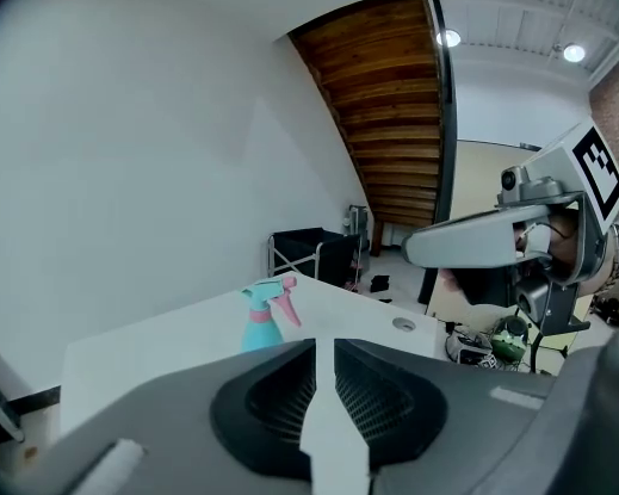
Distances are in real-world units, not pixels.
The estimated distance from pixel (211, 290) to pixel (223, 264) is 202 mm.
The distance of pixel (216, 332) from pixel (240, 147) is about 1183 mm.
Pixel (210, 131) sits 941 mm from the camera.
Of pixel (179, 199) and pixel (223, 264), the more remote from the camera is pixel (223, 264).
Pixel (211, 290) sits 1170 mm from the camera.
